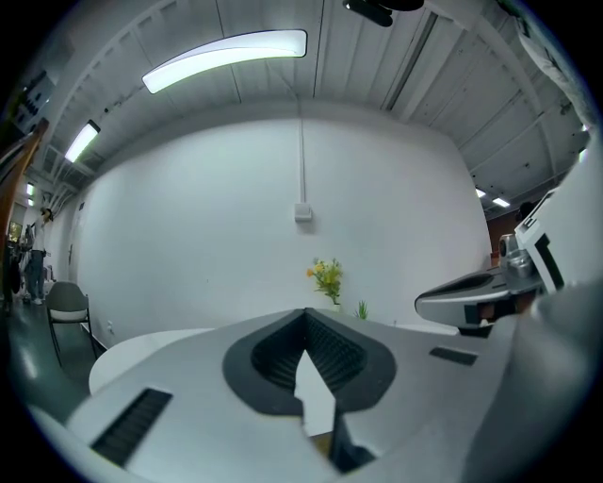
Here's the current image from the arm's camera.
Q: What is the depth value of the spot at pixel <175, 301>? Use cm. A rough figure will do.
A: Depth: 82 cm.
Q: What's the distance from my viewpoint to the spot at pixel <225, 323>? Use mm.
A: Depth: 805 mm.
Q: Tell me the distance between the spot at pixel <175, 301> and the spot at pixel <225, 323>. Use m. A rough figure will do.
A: Just about 0.46 m.
